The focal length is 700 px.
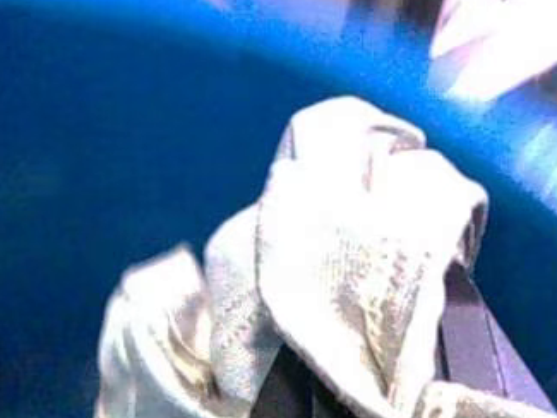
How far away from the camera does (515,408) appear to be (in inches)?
2.48

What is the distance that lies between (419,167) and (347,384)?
4.7cm

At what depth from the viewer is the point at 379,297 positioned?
0.246 feet

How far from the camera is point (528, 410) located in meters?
0.06

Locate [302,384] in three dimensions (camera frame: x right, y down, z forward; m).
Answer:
(0.003, 0.018, 0.074)

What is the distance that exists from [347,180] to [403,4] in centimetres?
94.2

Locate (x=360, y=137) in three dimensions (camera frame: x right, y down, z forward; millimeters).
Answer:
(13, -11, 111)

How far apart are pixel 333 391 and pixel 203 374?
3.5cm

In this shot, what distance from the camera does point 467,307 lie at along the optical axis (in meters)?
0.08

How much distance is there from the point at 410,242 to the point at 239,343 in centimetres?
2.6

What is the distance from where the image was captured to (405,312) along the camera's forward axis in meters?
0.07

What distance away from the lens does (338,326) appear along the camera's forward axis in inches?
2.88

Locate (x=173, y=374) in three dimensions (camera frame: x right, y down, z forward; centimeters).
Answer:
(-1.5, 2.3, 10.1)

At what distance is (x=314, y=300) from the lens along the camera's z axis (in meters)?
0.07

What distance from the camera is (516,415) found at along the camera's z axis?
0.06 meters

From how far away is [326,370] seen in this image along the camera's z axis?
0.07 meters
